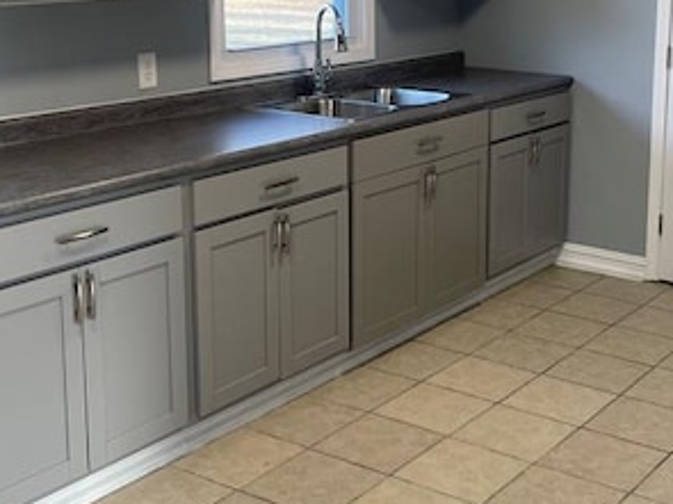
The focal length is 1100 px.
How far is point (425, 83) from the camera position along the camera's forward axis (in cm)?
477

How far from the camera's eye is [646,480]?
10.3 ft

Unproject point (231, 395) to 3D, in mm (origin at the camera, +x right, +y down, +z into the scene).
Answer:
(-315, 434, 3445)

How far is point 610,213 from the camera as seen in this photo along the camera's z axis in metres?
4.96

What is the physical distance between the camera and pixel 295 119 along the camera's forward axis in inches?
150

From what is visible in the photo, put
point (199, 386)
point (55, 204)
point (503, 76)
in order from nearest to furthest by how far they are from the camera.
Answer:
1. point (55, 204)
2. point (199, 386)
3. point (503, 76)

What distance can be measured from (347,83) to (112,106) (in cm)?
120

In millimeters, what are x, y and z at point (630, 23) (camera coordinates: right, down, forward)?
(1286, -996, 4669)

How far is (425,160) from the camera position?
409cm

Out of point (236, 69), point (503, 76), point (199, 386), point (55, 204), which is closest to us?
point (55, 204)

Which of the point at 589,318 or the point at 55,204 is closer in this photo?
the point at 55,204

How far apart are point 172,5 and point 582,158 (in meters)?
2.12

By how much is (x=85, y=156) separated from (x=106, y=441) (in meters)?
0.80

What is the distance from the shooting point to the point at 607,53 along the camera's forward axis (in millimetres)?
4771

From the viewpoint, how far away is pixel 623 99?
4773 millimetres

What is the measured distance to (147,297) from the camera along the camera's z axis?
310 cm

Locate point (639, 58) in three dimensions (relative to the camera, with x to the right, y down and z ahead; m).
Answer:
(1.33, -0.85, 4.68)

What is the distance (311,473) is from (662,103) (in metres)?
2.41

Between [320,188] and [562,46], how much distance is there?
1.83m

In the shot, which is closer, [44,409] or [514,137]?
[44,409]

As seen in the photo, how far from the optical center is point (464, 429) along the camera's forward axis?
3493mm

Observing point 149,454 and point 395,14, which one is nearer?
point 149,454

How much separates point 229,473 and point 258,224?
2.41ft
